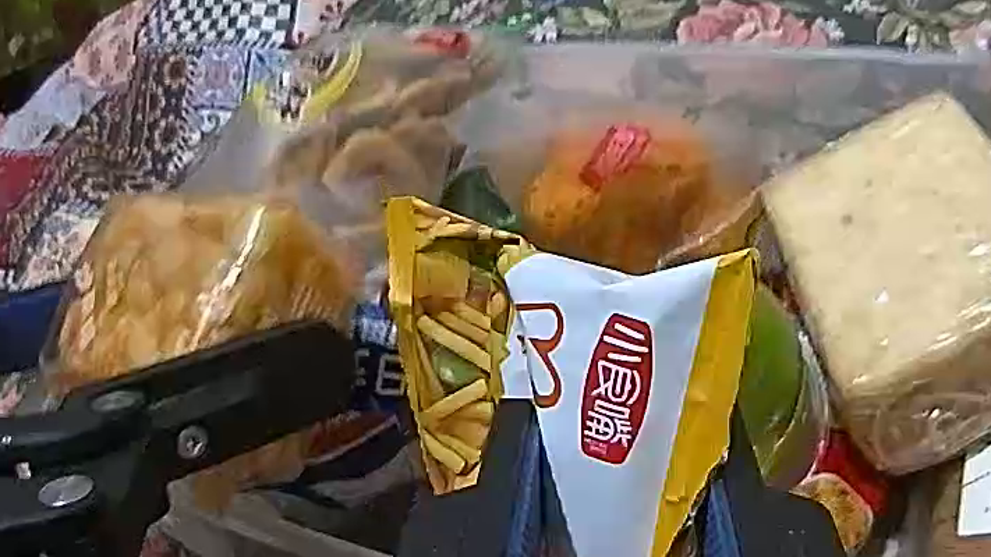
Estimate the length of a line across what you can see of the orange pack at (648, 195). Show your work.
Actual size ≈ 5.7 cm
Endpoints: (523, 195), (753, 195)
Apparent size = 753 - 523 = 230 px
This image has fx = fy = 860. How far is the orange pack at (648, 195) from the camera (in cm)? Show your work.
Distance from the camera = focal length × actual size / apparent size = 860 × 5.7 / 230 = 21.3 cm
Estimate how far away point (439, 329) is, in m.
0.135
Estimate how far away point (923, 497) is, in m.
0.173
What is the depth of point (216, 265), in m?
0.159
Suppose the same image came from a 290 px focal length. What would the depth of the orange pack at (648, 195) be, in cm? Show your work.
Distance from the camera = focal length × actual size / apparent size = 290 × 5.7 / 230 = 7.2 cm
